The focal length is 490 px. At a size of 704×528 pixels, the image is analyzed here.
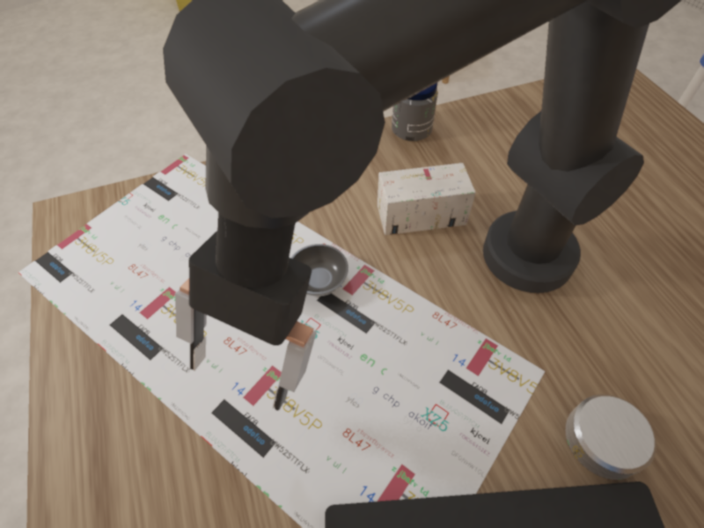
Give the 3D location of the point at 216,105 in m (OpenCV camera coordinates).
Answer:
(-0.070, -0.082, 0.253)

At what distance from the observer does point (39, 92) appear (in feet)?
6.534

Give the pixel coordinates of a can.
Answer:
[611,436]

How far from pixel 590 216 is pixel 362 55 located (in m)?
0.397

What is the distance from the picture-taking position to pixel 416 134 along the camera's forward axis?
83.4cm

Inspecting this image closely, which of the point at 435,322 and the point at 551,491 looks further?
the point at 435,322

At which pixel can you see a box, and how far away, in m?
(424, 198), 0.678 m

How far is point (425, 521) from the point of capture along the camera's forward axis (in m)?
0.496

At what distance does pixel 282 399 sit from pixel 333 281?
0.740ft

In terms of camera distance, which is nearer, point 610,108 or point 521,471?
point 610,108

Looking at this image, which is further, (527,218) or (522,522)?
(527,218)

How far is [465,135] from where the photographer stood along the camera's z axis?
0.863 metres

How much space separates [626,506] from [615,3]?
0.471m

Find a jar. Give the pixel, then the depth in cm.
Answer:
(415, 115), 80.3 cm

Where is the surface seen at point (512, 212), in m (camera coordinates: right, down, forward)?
(0.233, -0.075, 0.709)

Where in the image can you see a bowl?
[323,267]

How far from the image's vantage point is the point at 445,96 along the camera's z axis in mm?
1966

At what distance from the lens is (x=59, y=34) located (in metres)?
2.250

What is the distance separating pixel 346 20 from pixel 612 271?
0.579 m

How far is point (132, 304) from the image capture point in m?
0.661

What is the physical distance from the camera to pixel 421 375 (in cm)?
60.0
